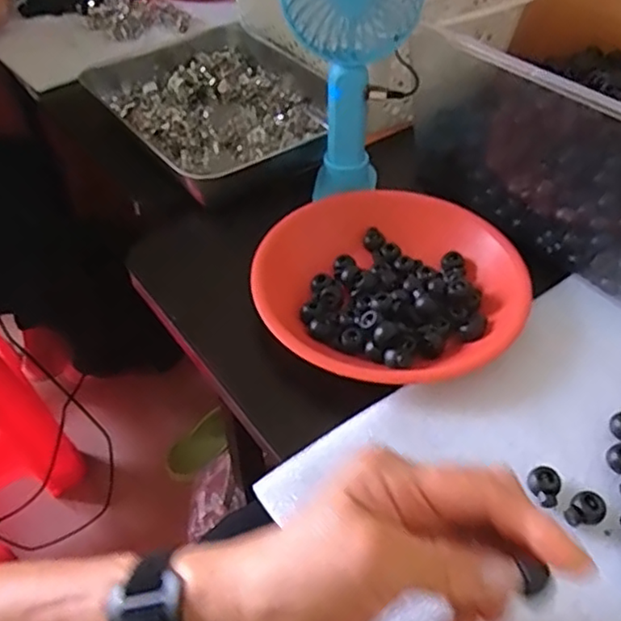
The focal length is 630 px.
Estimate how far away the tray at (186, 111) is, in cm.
66.2
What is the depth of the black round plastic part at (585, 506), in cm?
34.4
